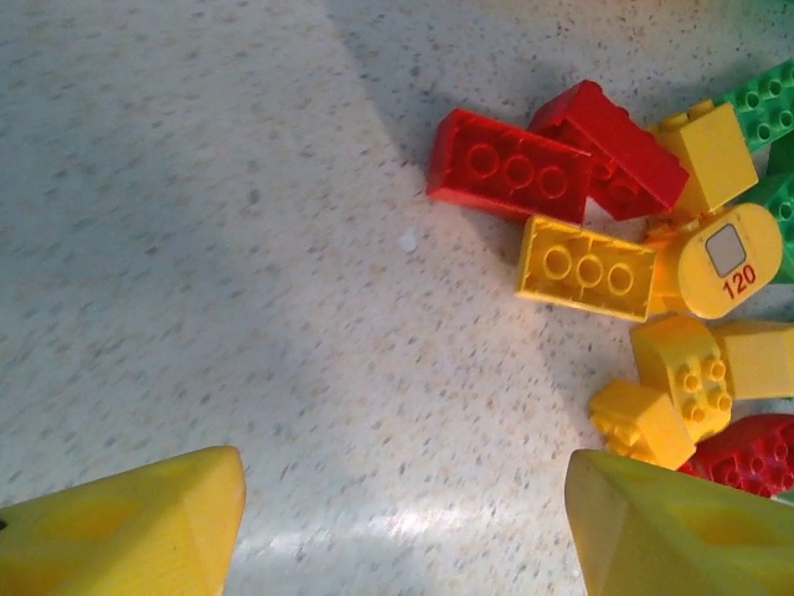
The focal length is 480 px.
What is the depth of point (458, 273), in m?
0.208
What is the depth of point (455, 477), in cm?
20.9
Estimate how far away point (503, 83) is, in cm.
21.2
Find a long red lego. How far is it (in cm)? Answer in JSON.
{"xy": [748, 458], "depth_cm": 23.0}
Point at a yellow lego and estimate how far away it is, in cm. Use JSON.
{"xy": [577, 267], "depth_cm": 19.9}
